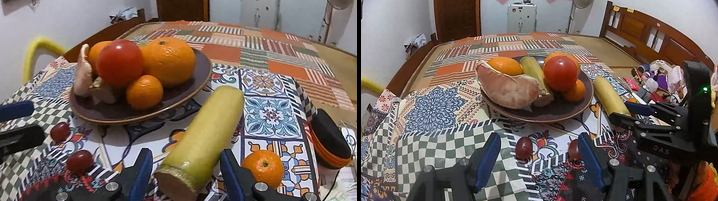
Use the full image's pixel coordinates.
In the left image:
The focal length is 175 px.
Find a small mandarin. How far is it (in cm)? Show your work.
Pixel: (144, 92)
Edges: (131, 106), (159, 80)
Span in the image = sqrt((159 - 131)^2 + (106 - 80)^2) = 38 px
Real span ≈ 3.7 cm
Distance = focal length * real span / span in the image = 175 * 3.7 / 38 = 17.0 cm
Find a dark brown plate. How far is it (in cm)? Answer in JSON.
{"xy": [190, 82], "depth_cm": 20.1}
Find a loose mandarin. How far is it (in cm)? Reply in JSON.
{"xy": [263, 168], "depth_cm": 10.5}
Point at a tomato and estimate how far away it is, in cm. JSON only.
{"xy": [119, 62], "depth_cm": 14.4}
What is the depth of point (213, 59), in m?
0.694
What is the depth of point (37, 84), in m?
0.308
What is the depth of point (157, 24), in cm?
120.5
